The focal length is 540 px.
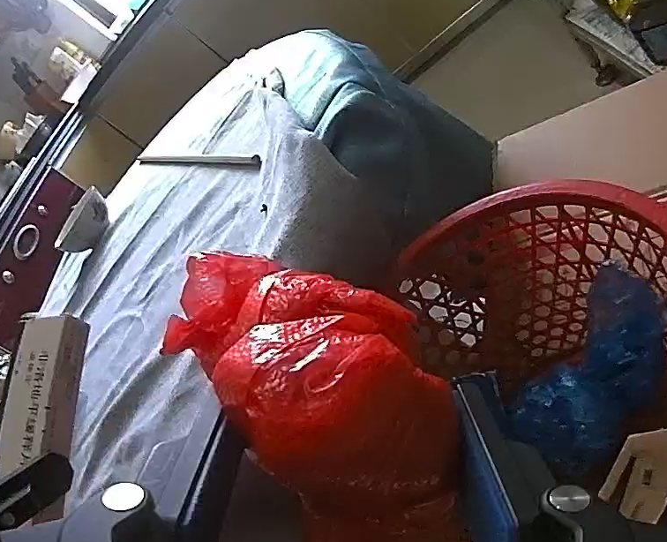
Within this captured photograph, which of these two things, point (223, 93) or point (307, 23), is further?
point (307, 23)

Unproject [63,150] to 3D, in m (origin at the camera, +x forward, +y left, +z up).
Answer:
(1.424, 0.790, 0.346)

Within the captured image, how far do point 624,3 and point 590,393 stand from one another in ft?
2.090

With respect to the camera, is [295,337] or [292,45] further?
[292,45]

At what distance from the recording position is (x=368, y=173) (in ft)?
1.129

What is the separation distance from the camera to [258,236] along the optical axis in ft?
1.197

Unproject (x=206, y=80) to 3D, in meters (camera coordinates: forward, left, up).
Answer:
(1.593, 0.397, 0.591)

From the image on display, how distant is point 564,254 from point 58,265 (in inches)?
46.71

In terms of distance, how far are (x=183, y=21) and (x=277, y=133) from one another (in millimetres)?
1324

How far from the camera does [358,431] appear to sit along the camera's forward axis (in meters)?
0.094

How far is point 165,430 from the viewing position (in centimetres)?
31.8

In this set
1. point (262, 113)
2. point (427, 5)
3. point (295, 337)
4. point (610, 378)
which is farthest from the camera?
point (427, 5)

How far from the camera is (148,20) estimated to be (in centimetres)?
145.9

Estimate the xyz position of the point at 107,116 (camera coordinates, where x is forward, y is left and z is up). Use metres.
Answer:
(1.645, 0.754, 0.506)

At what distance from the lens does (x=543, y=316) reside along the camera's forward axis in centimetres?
33.9

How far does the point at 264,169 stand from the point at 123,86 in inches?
55.80

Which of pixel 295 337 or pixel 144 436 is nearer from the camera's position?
pixel 295 337

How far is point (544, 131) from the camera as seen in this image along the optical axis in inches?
18.55

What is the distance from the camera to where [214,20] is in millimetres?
1473

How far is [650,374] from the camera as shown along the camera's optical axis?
0.875ft

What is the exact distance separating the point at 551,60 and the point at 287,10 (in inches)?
30.31

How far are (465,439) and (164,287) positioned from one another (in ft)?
1.322

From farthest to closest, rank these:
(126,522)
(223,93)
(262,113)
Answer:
(223,93) → (262,113) → (126,522)
